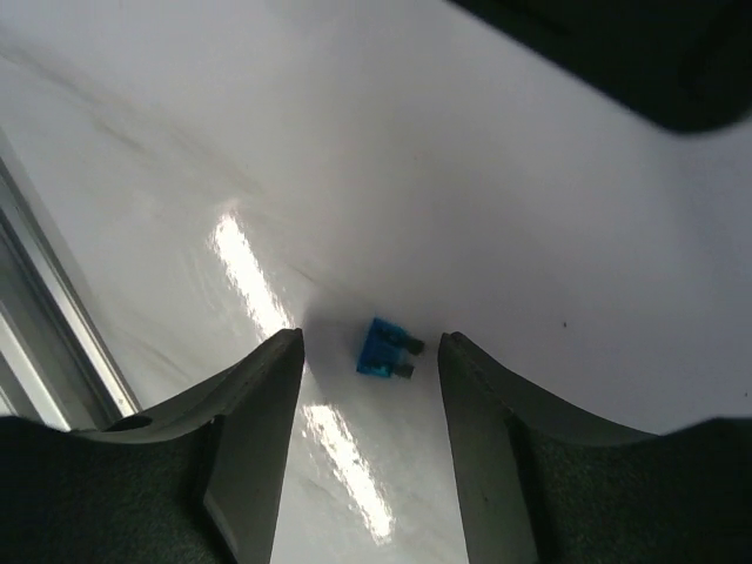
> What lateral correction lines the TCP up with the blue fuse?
Best guess: 0.9 centimeters right.
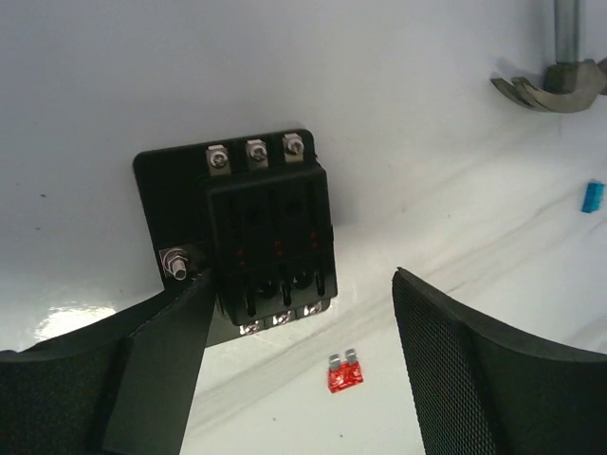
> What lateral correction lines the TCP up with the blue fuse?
Best guess: 18.8 centimeters right.
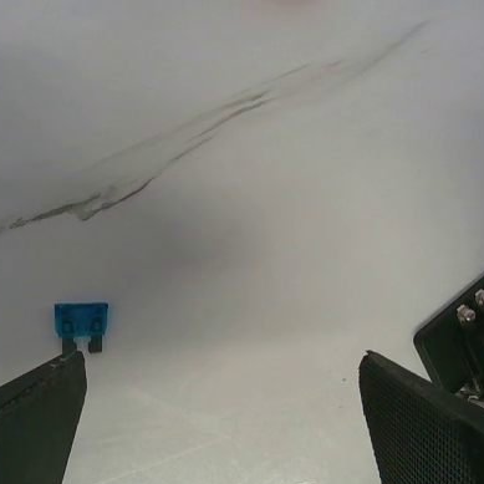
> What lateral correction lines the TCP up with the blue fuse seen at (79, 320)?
Best guess: 4.6 centimeters left.
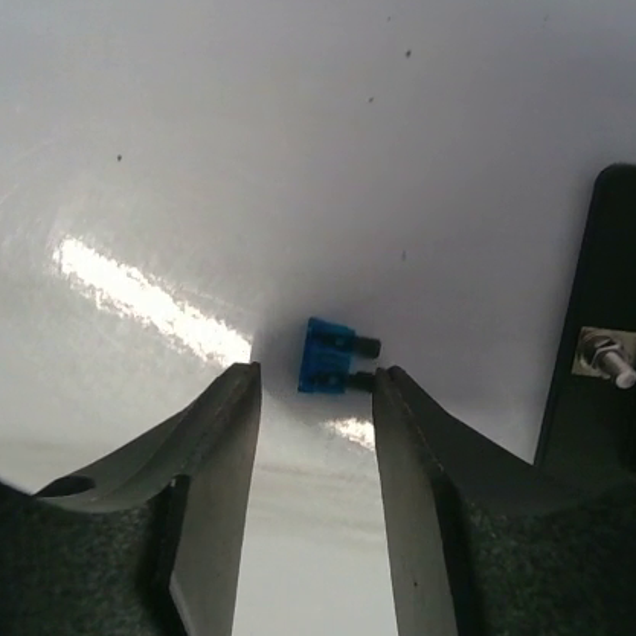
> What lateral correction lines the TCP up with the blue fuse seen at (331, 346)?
Best guess: 0.7 centimeters right.
